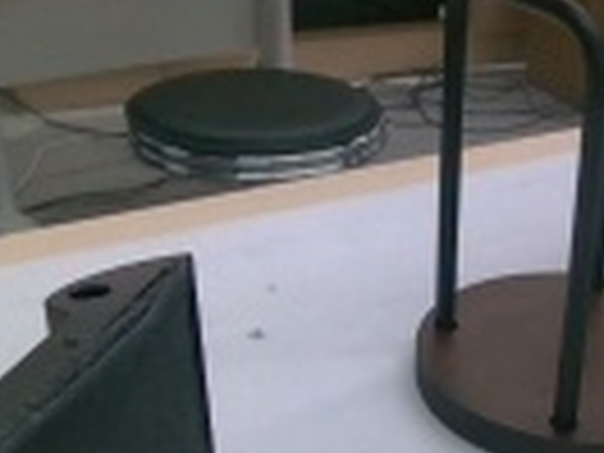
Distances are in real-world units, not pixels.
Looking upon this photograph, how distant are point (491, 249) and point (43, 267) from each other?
6.87 inches

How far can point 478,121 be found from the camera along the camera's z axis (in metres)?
2.579

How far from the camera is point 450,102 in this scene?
293 mm

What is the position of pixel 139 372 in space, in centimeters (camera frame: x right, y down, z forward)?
(-1.4, 1.3, 9.2)

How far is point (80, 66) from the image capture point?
203.1 centimetres

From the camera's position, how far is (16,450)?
0.072 meters

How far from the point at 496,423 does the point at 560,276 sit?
9.9cm

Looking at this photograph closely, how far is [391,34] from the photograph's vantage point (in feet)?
9.509

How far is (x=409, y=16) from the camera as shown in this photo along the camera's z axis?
2909 millimetres

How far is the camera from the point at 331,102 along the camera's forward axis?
1.313 metres

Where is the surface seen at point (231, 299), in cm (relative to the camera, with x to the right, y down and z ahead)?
(-2.4, 2.7, 37.4)

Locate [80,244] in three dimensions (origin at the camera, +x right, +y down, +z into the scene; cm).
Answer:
(-8.5, 0.8, 42.0)

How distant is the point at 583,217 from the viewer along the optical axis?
9.51 inches

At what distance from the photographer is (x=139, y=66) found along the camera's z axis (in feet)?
7.500
